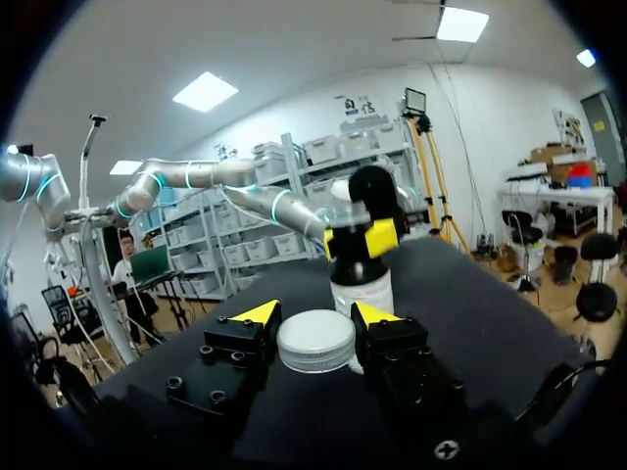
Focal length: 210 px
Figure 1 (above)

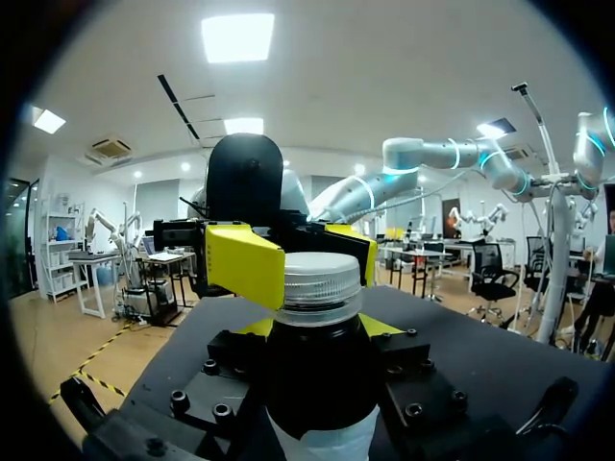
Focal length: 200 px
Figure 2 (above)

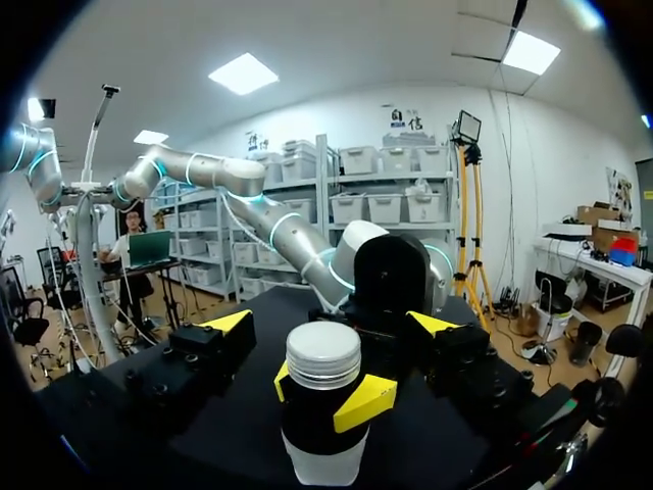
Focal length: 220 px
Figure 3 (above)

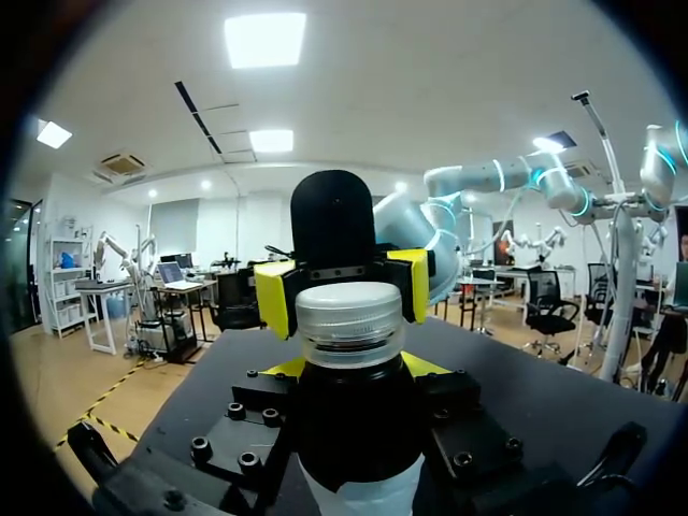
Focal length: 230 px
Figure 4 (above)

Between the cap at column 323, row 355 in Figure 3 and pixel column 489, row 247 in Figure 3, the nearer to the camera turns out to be the cap at column 323, row 355 in Figure 3.
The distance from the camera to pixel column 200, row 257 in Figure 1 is two hundred forty-nine centimetres.
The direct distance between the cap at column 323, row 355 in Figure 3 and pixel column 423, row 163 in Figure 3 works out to one hundred eighty-eight centimetres.
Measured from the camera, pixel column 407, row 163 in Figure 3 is one hundred sixty-nine centimetres away.
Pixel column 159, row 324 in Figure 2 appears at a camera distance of one hundred sixty-five centimetres.
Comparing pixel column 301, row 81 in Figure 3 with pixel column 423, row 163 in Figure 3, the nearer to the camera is pixel column 423, row 163 in Figure 3.
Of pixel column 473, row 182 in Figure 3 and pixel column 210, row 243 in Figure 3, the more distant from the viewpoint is pixel column 210, row 243 in Figure 3.
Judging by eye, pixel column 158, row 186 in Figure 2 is three hundred seventy centimetres from the camera.
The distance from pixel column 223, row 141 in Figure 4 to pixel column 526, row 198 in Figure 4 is six hundred twenty-six centimetres.
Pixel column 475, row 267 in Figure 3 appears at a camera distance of one hundred sixty-five centimetres.
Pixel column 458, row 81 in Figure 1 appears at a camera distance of one hundred sixty-eight centimetres.
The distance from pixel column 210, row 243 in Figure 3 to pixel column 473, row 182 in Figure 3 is three hundred ten centimetres.
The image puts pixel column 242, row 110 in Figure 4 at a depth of one hundred seventy centimetres.
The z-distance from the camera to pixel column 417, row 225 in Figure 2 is four hundred ninety-one centimetres.
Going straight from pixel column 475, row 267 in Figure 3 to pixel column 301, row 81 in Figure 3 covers two hundred seventy-two centimetres.
